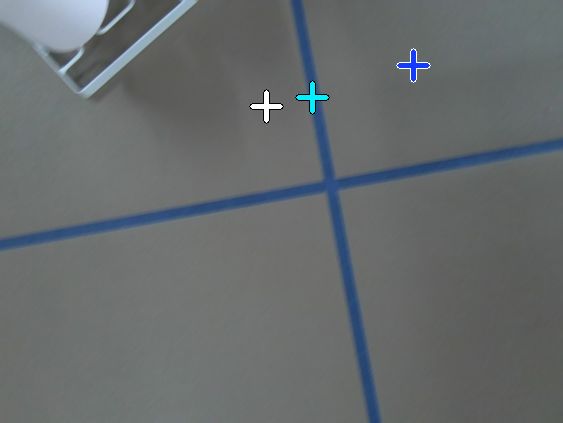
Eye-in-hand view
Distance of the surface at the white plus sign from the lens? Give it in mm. 366mm.
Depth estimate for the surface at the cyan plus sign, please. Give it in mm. 366mm.
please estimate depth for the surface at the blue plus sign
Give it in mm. 366mm.
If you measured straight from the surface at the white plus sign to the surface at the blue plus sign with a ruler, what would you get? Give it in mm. 137mm.
